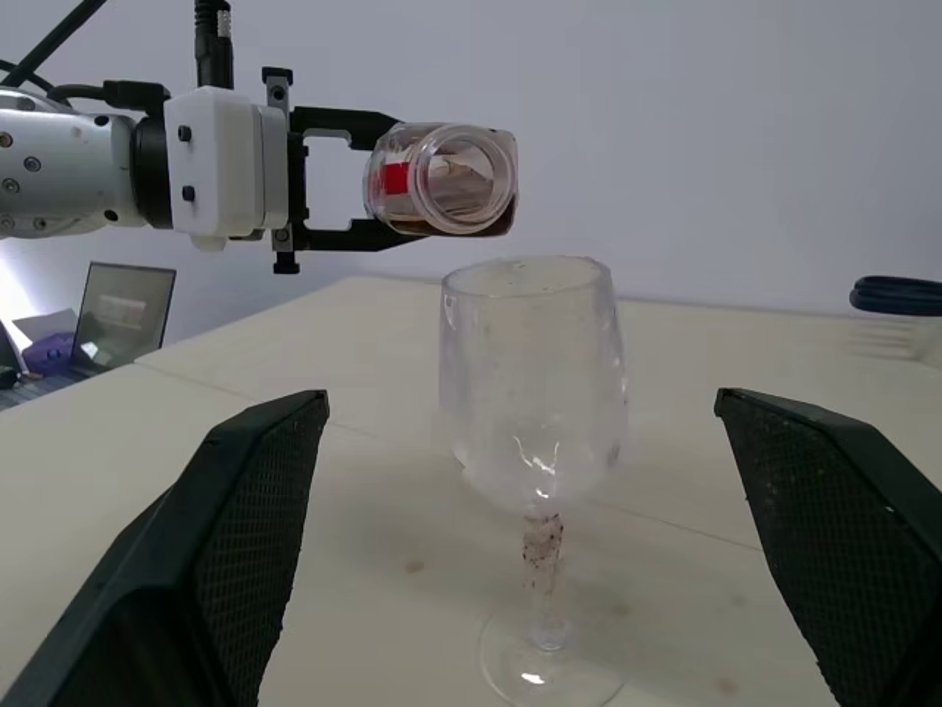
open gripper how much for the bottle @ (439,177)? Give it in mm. 41 mm
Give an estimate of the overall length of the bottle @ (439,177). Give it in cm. 6.2 cm
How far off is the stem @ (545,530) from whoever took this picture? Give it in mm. 236 mm
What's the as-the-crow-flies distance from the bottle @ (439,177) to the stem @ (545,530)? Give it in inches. 5.8 in
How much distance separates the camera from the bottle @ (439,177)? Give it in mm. 222 mm
